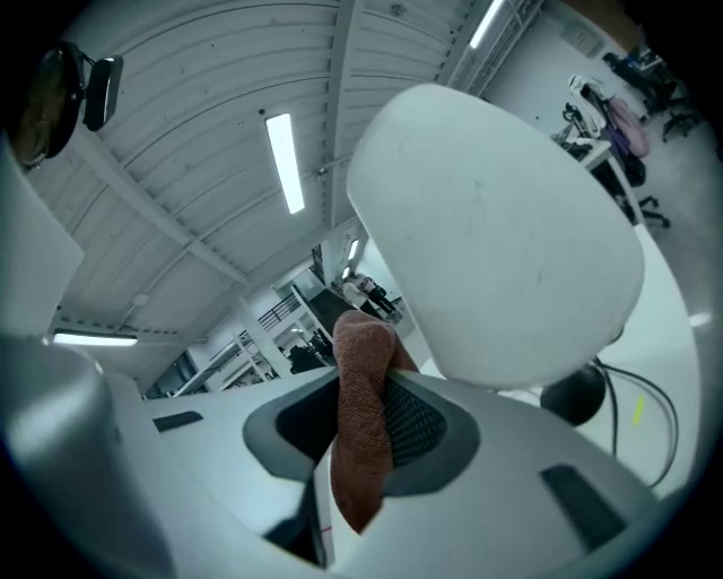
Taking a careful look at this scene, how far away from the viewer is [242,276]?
2.703 m

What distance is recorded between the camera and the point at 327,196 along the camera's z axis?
2714 millimetres

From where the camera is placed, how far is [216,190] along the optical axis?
135.4 centimetres

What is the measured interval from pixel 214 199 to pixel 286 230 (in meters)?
1.442

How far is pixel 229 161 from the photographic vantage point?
1.217 metres

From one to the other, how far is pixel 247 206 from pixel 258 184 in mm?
301

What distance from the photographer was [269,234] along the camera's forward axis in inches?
102.34

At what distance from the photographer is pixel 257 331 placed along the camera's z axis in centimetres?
277.5

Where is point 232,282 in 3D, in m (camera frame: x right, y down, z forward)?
(-2.465, -0.053, 2.780)

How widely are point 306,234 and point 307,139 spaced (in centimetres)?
195.4

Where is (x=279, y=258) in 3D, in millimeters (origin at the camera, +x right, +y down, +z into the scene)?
(-1641, -528, 3179)

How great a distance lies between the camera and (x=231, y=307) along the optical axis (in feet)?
9.111

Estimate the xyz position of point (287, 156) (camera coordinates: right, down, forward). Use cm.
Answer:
(-68.4, -117.8, 127.5)

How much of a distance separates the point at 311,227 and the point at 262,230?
1.111 metres

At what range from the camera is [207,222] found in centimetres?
154.8

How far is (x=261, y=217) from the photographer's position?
2185 mm
